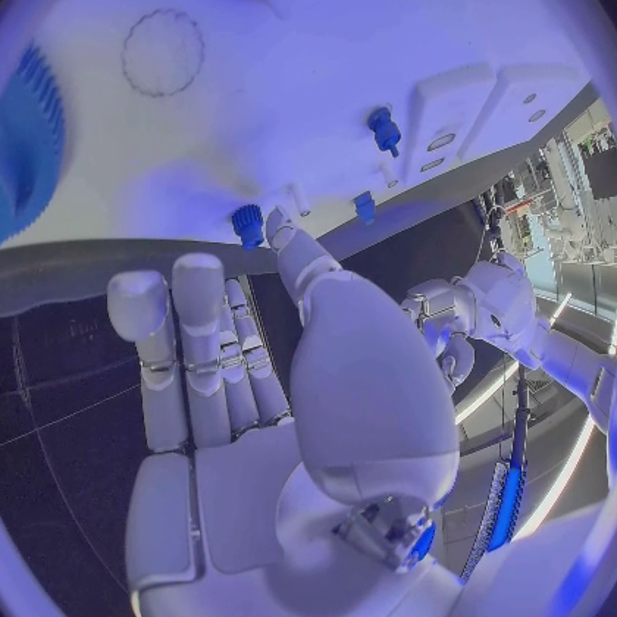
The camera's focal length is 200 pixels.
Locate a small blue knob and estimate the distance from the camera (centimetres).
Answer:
column 250, row 224, 13 cm
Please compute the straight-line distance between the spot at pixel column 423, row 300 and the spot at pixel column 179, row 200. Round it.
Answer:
26 cm
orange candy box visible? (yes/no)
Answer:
no
